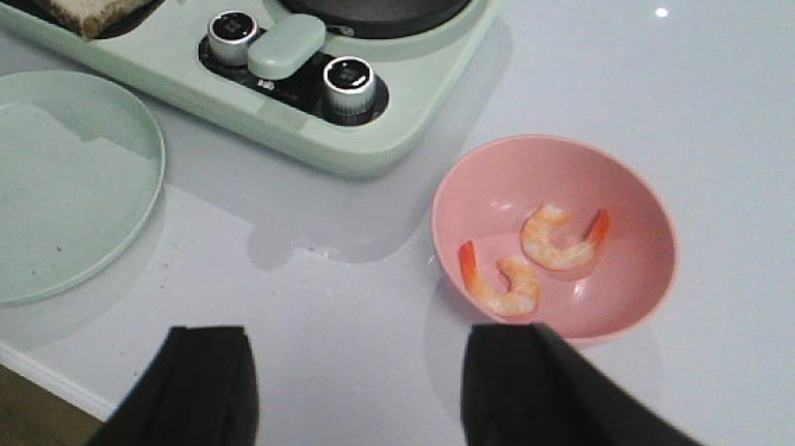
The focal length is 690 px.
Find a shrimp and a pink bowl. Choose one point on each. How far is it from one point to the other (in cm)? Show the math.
Shrimp: pixel (535, 248), depth ≈ 42.7 cm
Pink bowl: pixel (640, 278), depth ≈ 39.0 cm
Offset across the image ≈ 5.0 cm
Depth offset = 42.7 − 39.0 = 3.7 cm
Total distance = √(offset across the image² + depth offset²) = √(5.0² + 3.7²) = 6.2 cm
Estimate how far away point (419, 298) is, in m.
0.425
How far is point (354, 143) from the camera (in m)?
0.416
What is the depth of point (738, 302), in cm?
42.3
